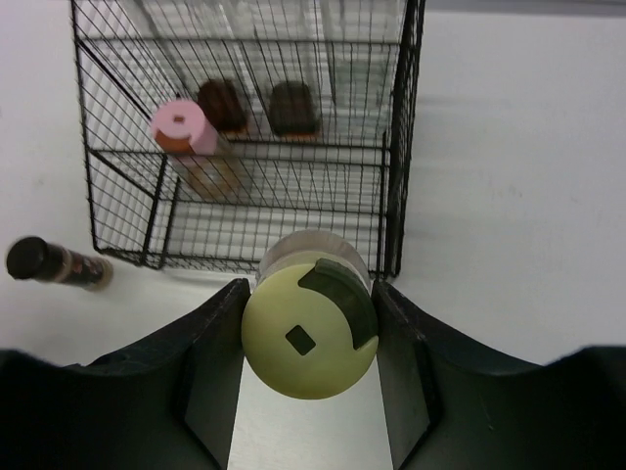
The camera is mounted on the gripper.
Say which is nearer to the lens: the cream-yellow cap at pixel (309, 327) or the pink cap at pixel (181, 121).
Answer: cream-yellow cap
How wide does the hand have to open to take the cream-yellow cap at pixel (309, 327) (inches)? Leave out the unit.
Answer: 1.7
